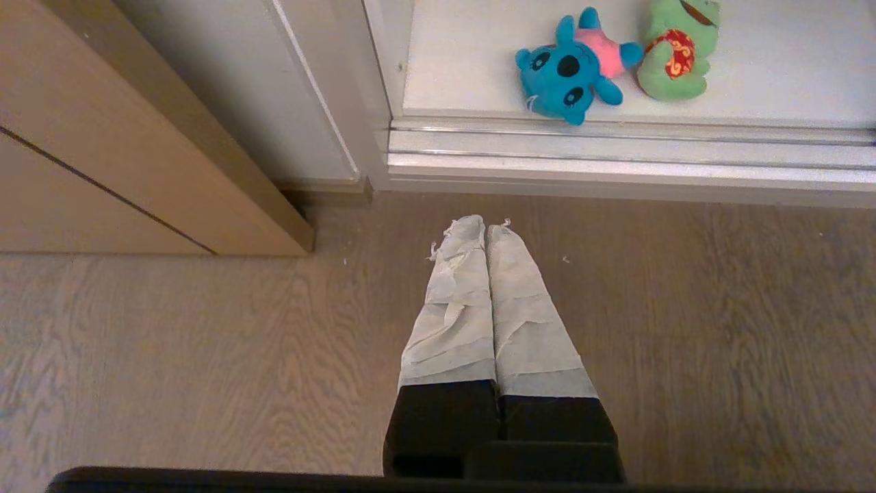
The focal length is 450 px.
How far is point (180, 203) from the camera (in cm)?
53.4
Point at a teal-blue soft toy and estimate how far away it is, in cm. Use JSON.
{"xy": [570, 69], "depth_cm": 65.6}
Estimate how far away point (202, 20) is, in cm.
41.0
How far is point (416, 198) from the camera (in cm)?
78.5
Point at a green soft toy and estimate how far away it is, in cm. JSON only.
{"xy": [676, 70], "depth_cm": 67.2}
